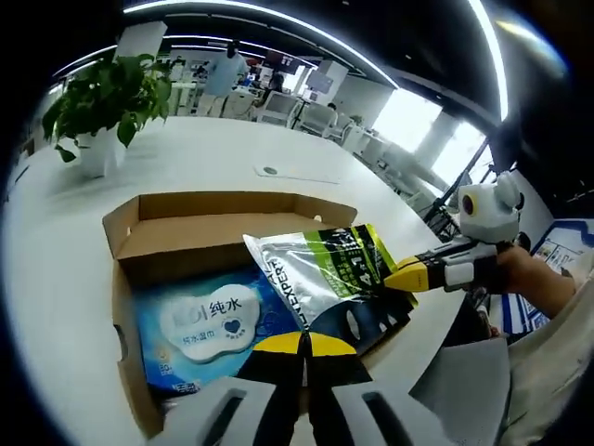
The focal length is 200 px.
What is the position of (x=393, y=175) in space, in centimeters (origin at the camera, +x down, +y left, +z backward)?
(-105.4, -136.4, -272.4)

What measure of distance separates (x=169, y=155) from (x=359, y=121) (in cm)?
442.9

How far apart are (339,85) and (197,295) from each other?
6639 mm

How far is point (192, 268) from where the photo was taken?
0.574 feet

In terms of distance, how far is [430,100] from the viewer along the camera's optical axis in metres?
3.039

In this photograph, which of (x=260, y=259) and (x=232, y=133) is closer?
(x=260, y=259)

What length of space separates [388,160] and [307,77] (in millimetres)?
2659

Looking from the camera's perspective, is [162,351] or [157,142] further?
[157,142]

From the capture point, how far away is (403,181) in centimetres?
266.3

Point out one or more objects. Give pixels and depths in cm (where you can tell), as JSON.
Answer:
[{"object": "white counter", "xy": [55, 279]}, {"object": "open box", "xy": [187, 231]}, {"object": "blue wipes pack", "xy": [200, 325], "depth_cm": 15.7}, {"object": "plant", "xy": [102, 101]}]

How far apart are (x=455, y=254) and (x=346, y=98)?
248.34 inches

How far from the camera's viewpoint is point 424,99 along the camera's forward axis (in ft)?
10.308

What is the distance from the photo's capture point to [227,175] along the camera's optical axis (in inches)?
16.89

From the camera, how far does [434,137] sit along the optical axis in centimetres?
326.4

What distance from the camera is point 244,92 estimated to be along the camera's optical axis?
7.075 feet

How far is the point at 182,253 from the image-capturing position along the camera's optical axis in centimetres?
15.5

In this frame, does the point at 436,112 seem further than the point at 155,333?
Yes

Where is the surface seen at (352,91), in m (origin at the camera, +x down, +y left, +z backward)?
(-4.508, -1.381, -4.446)
